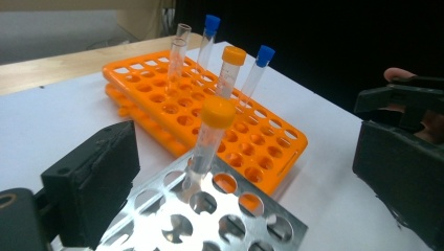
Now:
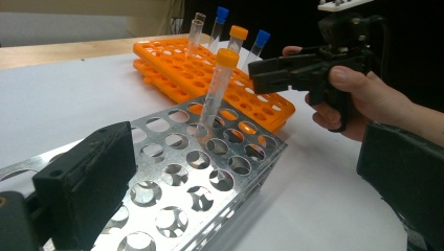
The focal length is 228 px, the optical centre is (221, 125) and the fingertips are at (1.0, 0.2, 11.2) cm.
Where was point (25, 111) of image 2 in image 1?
out of view
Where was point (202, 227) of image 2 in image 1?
out of view
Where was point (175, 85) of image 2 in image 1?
[155, 121]
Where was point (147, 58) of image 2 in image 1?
[119, 85]
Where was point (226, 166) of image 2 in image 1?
out of view
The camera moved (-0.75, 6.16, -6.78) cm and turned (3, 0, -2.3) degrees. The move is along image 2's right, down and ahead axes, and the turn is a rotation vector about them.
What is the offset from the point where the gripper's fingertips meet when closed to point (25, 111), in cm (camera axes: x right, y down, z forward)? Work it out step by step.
In image 1: out of view, so can't triangulate
Depth: about 25.2 cm
Right of the camera: about -21.9 cm
Down from the camera: about -1.6 cm
From the fingertips = (right, down, depth) - fingertips = (-21.9, -1.6, 25.2) - (1.0, 0.2, 11.2) = (-22.9, -1.8, 14.0) cm
Between the fingers? no
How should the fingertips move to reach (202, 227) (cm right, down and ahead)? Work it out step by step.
In image 1: out of view, so can't triangulate
Depth: about 13.4 cm
Right of the camera = (x - centre x) * depth / focal length = (202 - 221) * 13.4 / 228 = -1.1 cm
Down from the camera = (y - centre y) * depth / focal length = (227 - 125) * 13.4 / 228 = 6.0 cm
From the fingertips = (right, down, depth) - fingertips = (-1.1, 6.0, 13.4) - (1.0, 0.2, 11.2) = (-2.1, 5.8, 2.2) cm
Between the fingers? no
